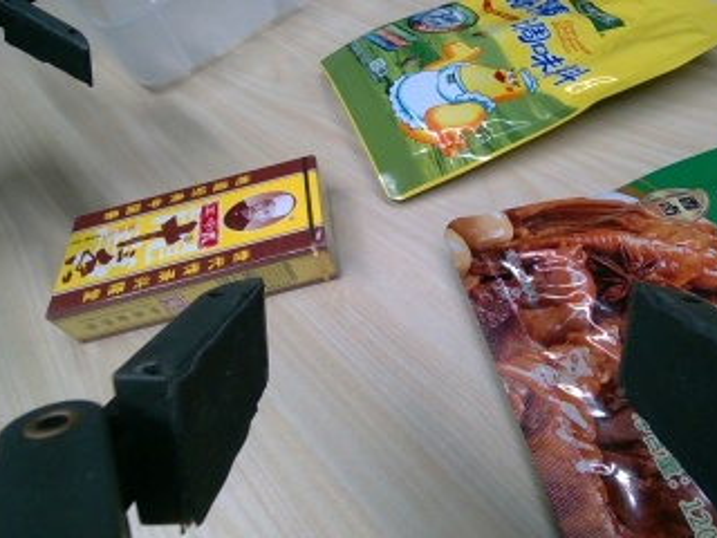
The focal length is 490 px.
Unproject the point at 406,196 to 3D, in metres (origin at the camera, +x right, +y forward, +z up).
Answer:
(0.023, 0.229, 0.034)

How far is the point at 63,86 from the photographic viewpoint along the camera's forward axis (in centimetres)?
38.9

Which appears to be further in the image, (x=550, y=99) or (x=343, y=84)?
(x=343, y=84)

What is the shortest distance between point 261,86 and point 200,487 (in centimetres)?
30.1

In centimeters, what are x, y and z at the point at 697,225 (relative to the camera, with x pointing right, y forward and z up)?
(13.0, 17.6, 1.7)

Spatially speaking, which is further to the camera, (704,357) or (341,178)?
(341,178)

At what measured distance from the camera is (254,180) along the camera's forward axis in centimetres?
23.1

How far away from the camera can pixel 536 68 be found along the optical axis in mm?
253

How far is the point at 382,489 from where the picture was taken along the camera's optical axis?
0.159m

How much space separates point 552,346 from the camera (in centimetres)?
16.5

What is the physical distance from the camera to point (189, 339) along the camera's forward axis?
0.073m

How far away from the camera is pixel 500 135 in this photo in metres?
0.230

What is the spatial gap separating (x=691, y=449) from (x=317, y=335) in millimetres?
145

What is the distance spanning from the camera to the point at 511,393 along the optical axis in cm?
16.2

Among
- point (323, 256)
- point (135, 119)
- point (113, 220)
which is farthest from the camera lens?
point (135, 119)

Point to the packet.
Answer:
(617, 337)

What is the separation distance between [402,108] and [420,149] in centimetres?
2.9

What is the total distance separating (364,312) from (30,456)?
15.0 centimetres
